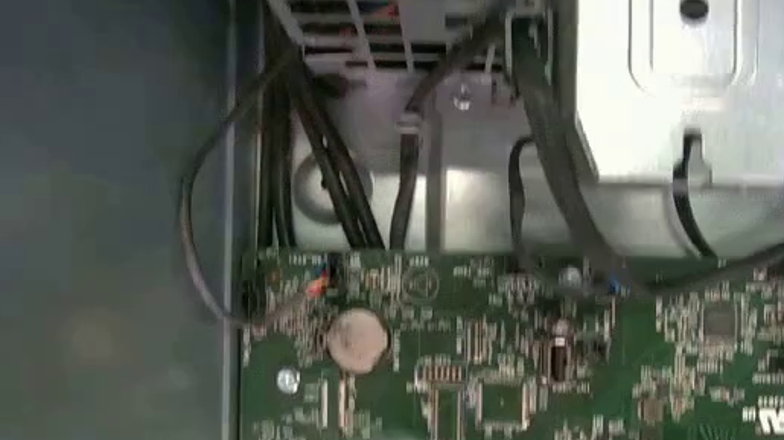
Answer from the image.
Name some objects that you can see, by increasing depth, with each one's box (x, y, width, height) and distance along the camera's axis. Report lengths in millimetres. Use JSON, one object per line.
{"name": "black cable", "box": [671, 134, 46, 123], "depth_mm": 128}
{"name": "black cable", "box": [512, 23, 135, 274], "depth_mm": 133}
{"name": "black cable", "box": [390, 17, 115, 233], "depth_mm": 174}
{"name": "black cable", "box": [256, 91, 20, 157], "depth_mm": 218}
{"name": "black cable", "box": [507, 136, 26, 121], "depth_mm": 221}

